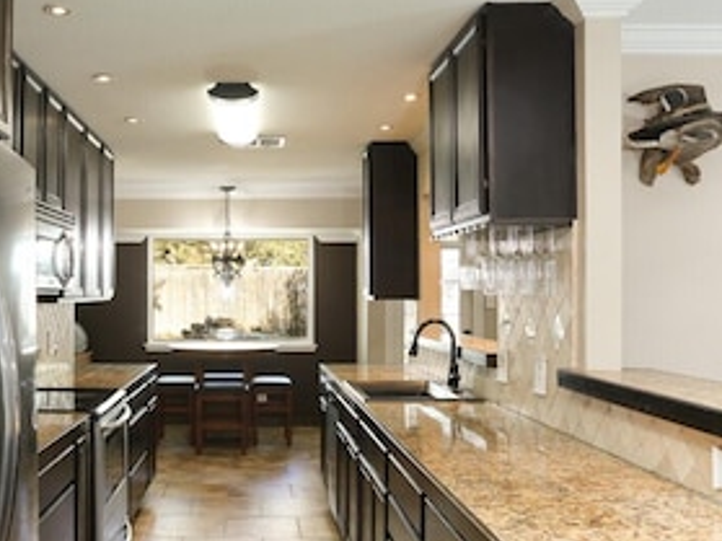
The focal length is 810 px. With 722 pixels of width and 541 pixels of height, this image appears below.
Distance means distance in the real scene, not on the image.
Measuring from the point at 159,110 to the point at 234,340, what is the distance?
173 inches

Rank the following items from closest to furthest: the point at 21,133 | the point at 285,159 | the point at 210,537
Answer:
the point at 21,133 → the point at 210,537 → the point at 285,159

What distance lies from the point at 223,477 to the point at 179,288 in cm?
298

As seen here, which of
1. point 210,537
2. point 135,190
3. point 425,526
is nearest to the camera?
point 425,526

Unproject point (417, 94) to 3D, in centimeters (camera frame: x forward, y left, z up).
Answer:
(447, -27, 93)

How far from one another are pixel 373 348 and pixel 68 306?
124 inches

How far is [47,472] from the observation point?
8.28 ft

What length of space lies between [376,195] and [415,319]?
0.97 m

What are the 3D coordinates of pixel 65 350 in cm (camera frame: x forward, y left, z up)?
(570, 218, -59)

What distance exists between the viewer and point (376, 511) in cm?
320

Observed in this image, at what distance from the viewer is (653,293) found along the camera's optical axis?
3529mm

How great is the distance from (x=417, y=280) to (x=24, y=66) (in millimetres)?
3274

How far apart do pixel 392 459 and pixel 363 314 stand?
5.35 m

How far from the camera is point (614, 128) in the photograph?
10.1 ft

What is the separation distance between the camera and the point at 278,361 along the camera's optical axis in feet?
28.4

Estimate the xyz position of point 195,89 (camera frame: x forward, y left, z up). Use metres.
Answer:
(4.23, 0.88, 0.95)

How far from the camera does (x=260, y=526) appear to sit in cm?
491

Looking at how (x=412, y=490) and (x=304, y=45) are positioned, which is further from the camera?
(x=304, y=45)

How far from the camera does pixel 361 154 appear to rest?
6449 mm

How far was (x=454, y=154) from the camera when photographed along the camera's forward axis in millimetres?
3531

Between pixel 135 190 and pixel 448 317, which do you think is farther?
pixel 135 190

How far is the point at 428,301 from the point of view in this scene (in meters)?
5.81

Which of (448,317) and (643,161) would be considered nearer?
(643,161)
